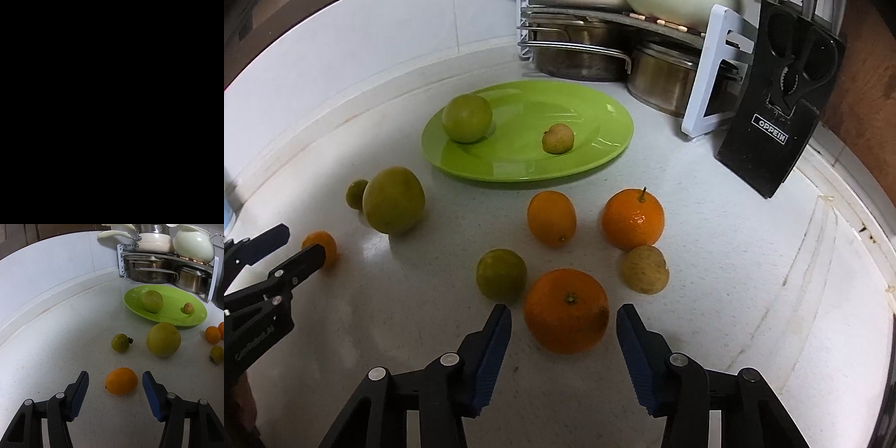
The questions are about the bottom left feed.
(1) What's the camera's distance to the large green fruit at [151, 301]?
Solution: 22.0 cm from the camera.
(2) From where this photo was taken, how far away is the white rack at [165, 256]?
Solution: It's 29.7 cm away.
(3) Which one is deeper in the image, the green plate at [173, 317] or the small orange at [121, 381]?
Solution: That would be the green plate.
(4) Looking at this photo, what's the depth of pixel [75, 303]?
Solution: Approximately 34.8 cm.
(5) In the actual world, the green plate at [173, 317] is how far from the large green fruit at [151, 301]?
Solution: Looks like 6.1 cm.
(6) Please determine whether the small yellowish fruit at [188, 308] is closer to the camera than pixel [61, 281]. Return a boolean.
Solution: true
